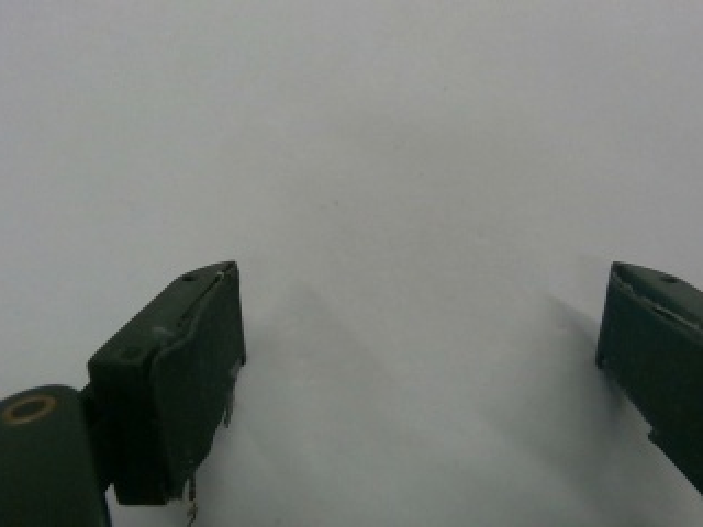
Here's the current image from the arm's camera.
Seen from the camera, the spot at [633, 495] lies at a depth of 9.3 centimetres.
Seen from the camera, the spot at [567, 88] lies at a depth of 14.5 centimetres.
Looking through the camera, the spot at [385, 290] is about 11.5 centimetres away.
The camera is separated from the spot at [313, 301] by 11.5 centimetres.
